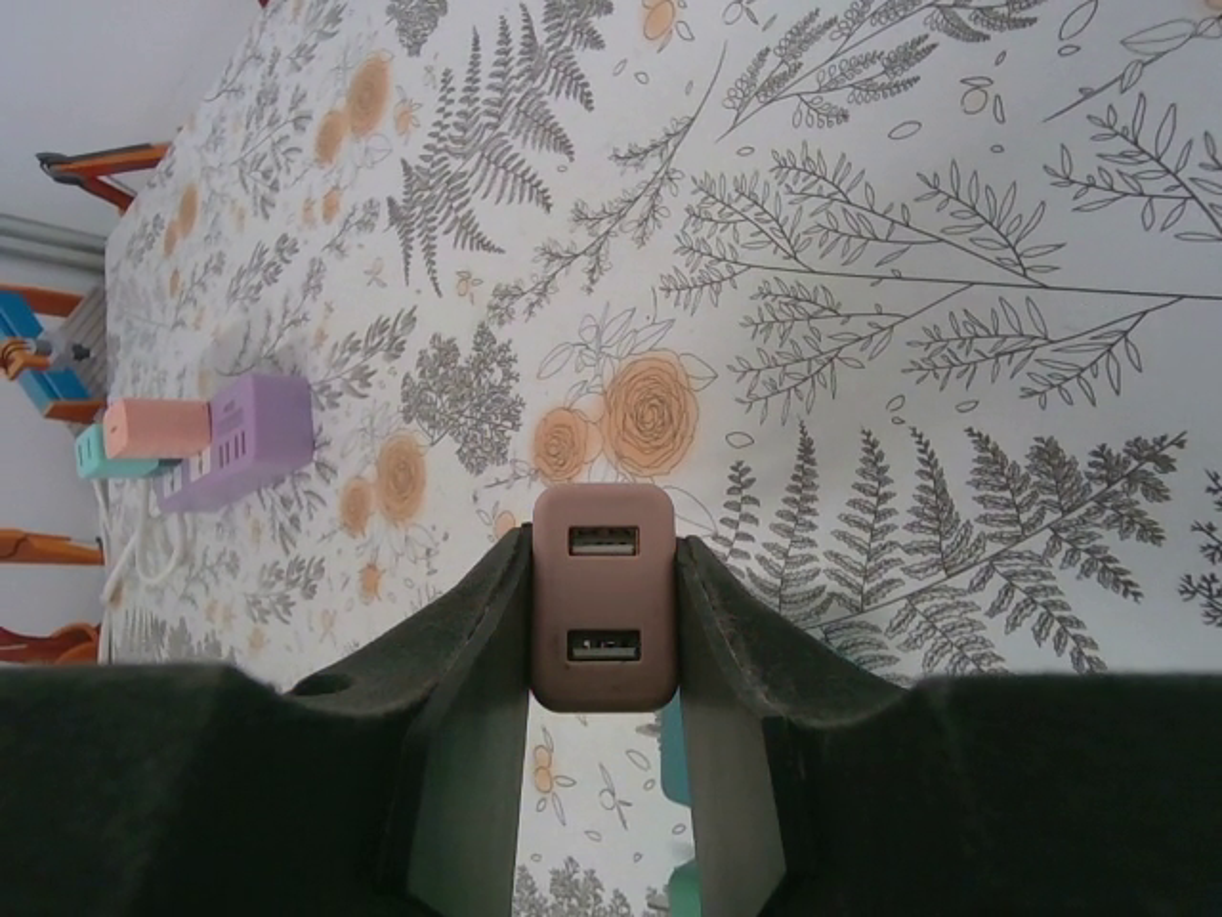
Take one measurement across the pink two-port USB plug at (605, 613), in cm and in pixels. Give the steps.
Real span ≈ 3.9 cm
Opposite edges: (605, 484), (605, 711)
Span in pixels = 711 - 484 = 227 px
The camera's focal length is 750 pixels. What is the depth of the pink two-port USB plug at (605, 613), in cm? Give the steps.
Distance from the camera = focal length × real span / span in pixels = 750 × 3.9 / 227 = 12.9 cm
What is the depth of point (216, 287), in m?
0.50
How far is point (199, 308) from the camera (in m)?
0.53
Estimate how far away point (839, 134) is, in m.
0.20
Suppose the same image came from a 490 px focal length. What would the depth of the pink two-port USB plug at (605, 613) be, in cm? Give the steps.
Distance from the camera = focal length × real span / span in pixels = 490 × 3.9 / 227 = 8.4 cm
